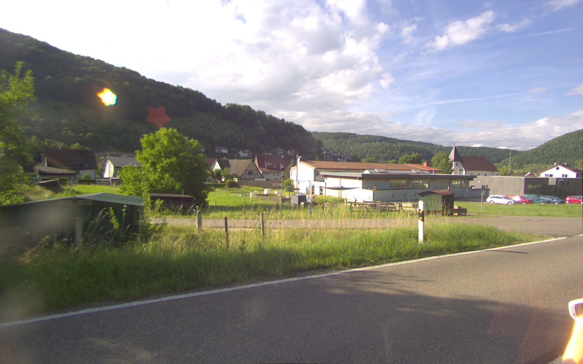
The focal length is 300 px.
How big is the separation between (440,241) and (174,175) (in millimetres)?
28265

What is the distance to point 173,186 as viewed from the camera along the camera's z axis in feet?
104

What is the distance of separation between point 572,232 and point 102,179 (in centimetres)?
7966

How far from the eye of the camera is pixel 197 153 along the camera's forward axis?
3715 cm

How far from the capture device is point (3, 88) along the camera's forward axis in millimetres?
6288

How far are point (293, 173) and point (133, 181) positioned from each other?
171ft

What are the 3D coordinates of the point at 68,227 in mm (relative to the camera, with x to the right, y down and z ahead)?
(-4786, 877, 6358)

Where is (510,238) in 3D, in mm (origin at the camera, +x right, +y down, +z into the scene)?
(6075, 1462, 8384)

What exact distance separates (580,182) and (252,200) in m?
45.7

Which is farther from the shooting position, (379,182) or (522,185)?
(522,185)

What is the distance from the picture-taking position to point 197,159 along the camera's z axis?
32.8 meters

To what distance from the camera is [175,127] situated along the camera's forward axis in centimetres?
3419

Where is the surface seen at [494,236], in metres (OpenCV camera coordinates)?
(5.53, 1.38, 8.23)

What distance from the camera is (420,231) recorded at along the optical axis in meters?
7.44

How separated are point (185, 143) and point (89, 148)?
60.9 m

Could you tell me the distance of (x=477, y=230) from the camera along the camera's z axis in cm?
833

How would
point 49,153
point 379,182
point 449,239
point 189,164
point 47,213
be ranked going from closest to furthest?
point 47,213 → point 449,239 → point 189,164 → point 379,182 → point 49,153

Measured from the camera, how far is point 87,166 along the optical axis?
249ft

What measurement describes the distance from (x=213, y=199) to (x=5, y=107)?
1481 inches

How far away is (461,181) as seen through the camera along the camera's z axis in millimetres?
67326

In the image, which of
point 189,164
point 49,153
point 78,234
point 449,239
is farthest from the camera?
point 49,153

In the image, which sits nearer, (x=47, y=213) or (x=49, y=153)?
(x=47, y=213)
